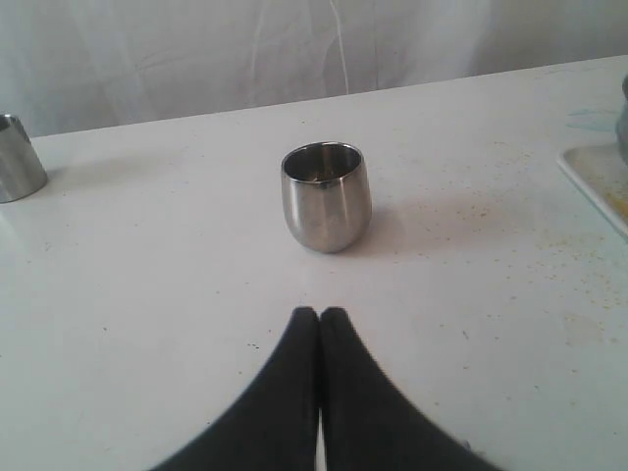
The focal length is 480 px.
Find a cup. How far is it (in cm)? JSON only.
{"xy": [326, 193], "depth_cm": 36.0}
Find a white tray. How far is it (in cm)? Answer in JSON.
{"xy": [596, 167], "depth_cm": 45.9}
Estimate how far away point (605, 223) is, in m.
0.39
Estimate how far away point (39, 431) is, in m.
0.29
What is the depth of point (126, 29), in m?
0.70
